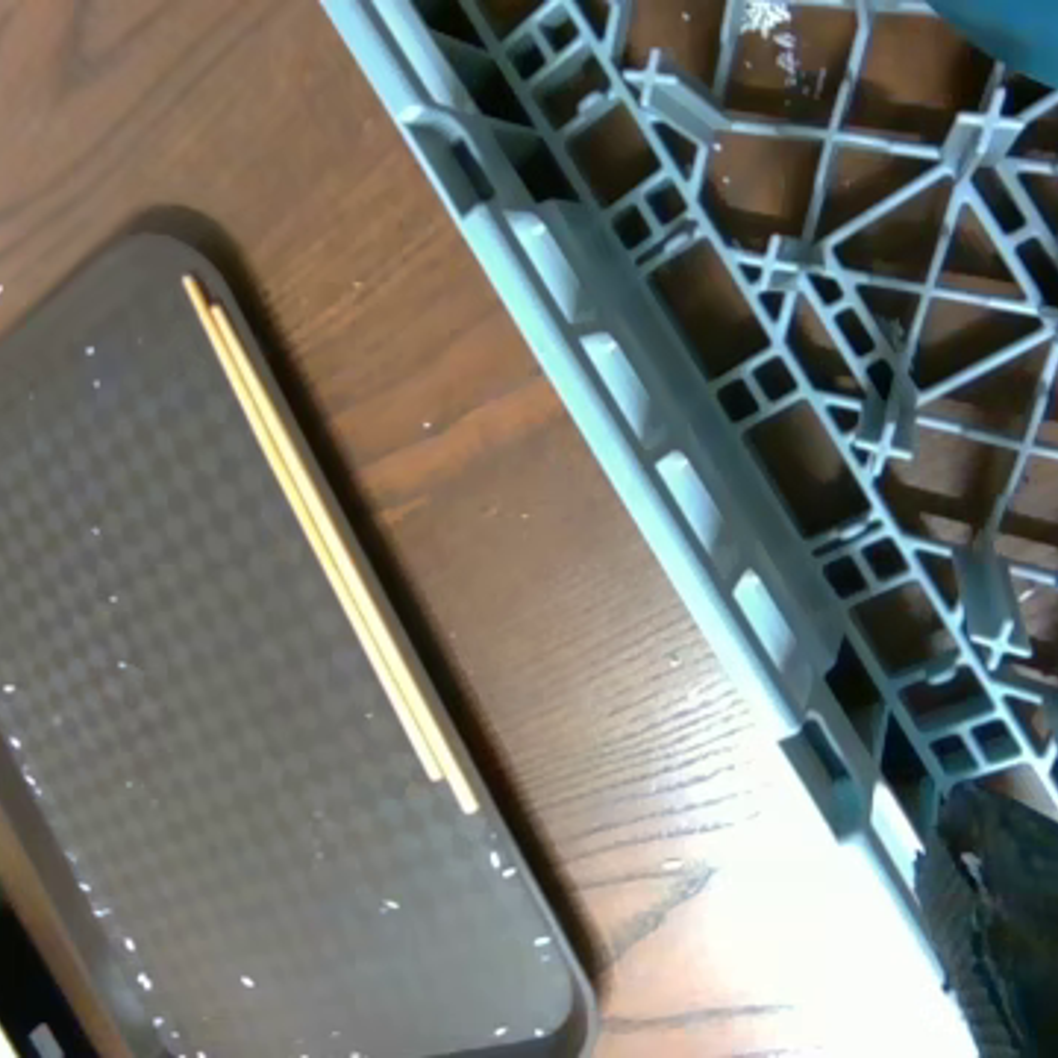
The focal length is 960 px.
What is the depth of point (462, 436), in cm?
37.4
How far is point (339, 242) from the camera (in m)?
0.378
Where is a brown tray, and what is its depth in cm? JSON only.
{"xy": [310, 915], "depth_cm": 46.6}
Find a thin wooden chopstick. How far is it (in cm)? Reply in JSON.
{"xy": [401, 686], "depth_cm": 40.8}
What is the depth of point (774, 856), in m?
0.359
